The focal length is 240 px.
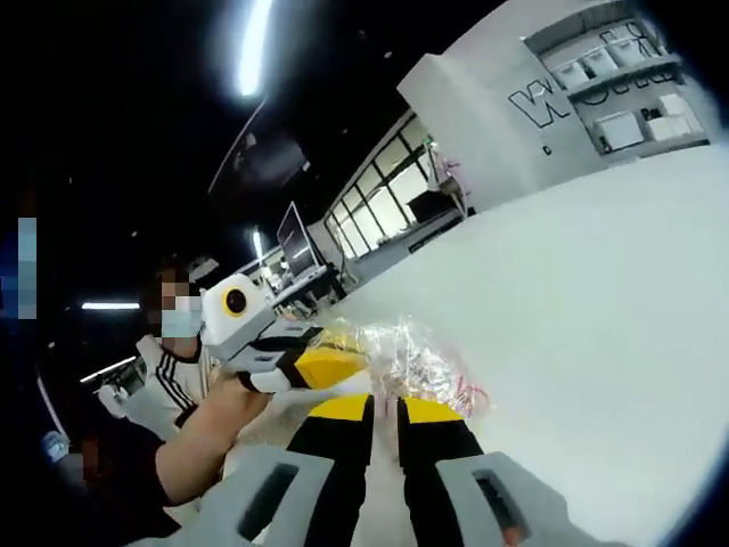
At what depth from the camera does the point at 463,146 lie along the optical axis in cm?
226.8

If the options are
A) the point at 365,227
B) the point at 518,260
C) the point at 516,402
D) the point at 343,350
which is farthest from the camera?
the point at 365,227

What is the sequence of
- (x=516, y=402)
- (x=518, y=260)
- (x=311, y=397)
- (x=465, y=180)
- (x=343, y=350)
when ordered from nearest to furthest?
(x=516, y=402) → (x=343, y=350) → (x=311, y=397) → (x=518, y=260) → (x=465, y=180)

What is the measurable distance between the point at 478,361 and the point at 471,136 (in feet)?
9.080

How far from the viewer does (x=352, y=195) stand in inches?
201.88

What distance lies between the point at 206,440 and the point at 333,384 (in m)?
0.214

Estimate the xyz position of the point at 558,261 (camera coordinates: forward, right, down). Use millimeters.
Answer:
(245, 234, -29)

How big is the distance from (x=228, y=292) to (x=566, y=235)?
0.471 meters

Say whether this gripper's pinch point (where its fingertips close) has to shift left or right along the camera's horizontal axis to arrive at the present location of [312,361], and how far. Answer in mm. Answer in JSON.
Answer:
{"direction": "left", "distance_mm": 57}

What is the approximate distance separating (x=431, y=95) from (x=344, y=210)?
3767 mm

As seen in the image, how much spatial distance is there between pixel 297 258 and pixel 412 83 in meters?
2.687

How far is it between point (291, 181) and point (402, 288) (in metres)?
0.491

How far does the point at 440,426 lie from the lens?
79mm

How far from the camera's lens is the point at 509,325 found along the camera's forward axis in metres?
0.203

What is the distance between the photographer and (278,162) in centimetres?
66.4

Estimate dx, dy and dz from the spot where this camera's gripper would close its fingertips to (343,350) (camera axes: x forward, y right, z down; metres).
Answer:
(0.038, -0.035, -0.008)

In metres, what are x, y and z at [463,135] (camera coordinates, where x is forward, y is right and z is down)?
(2.189, 0.953, -1.663)

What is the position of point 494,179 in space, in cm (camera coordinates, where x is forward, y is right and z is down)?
(225.4, 129.7, -115.6)

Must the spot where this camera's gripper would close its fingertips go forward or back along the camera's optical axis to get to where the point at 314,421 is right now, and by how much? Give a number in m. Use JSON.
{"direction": "back", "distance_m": 0.047}

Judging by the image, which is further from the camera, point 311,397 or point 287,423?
point 311,397

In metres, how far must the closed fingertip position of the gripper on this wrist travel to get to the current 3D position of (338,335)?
0.064

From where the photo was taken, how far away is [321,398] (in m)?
0.259

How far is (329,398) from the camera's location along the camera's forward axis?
0.251 m

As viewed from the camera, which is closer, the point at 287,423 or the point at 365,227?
the point at 287,423

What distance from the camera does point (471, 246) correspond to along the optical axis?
1.897 feet

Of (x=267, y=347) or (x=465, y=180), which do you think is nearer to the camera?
(x=267, y=347)

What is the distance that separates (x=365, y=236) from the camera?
18.192 feet
